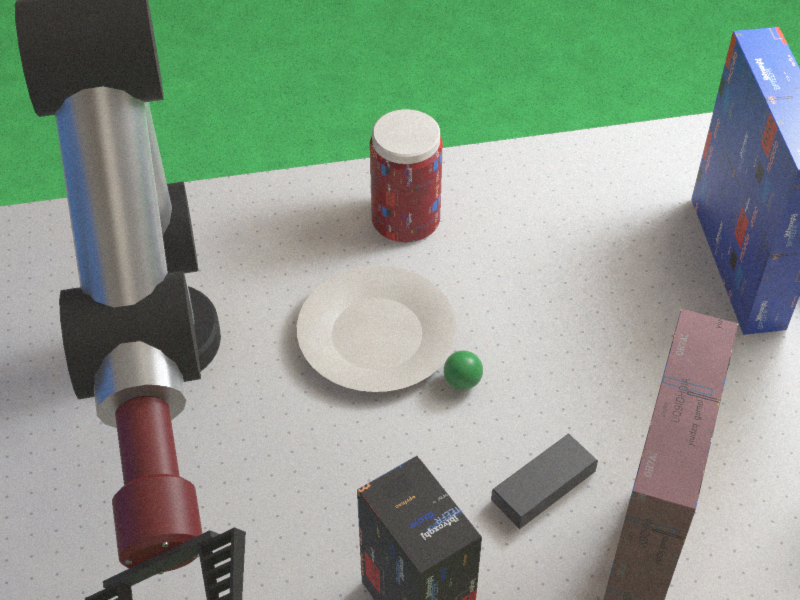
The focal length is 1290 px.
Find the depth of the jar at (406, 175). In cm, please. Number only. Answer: 144
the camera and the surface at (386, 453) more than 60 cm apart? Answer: yes
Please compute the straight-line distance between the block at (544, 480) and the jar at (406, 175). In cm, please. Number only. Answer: 38
